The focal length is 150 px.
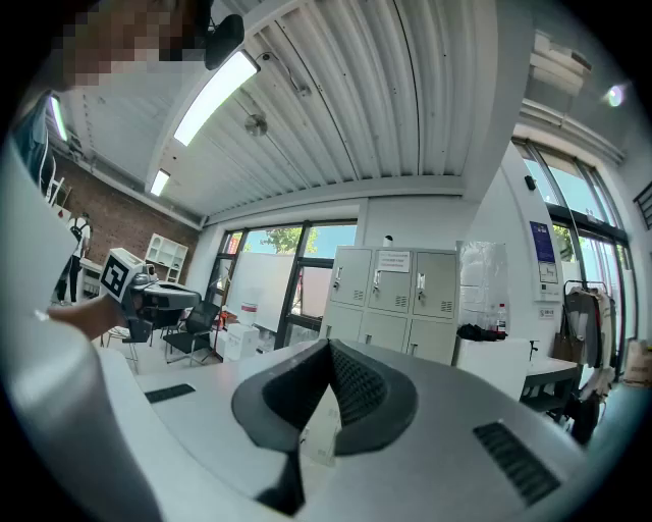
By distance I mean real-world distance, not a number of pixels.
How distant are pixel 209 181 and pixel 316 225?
7.292 ft

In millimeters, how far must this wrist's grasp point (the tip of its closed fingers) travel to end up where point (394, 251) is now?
1100

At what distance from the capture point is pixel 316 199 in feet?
6.96

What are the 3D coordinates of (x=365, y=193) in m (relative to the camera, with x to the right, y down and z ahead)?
(0.469, -0.883, 1.802)

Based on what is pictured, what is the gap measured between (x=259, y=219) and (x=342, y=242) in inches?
68.57

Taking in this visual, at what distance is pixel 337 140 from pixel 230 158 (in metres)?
1.52

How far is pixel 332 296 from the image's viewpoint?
3.848 feet

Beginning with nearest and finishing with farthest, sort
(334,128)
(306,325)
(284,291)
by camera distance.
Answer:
1. (334,128)
2. (306,325)
3. (284,291)

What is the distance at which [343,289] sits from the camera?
3.786 ft

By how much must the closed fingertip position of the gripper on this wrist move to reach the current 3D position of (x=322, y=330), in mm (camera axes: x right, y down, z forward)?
(-34, 459, 1014)

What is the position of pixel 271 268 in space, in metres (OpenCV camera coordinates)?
(-0.988, 0.087, 2.614)

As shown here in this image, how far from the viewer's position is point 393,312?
0.96m

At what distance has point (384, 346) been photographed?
2.990 feet

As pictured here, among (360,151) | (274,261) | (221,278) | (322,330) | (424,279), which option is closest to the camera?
(424,279)

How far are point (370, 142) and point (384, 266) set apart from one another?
4.214 feet

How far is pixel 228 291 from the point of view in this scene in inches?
116.85

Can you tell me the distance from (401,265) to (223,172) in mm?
2859

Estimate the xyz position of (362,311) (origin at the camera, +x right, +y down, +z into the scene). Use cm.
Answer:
(24.2, 33.7, 104.6)

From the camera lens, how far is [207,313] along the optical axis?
6.237ft

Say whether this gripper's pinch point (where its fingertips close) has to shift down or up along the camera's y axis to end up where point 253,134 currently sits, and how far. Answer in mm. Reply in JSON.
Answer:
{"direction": "up", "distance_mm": 1148}

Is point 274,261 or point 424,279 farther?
point 274,261

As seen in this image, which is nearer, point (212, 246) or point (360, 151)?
point (360, 151)

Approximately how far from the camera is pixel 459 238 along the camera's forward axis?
1285mm

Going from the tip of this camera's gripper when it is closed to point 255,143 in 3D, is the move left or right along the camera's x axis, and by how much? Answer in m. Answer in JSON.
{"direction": "left", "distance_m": 0.874}

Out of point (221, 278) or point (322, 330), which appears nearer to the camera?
point (322, 330)

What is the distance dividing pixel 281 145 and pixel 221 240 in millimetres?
3239

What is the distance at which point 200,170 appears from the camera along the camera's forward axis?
1.96 metres
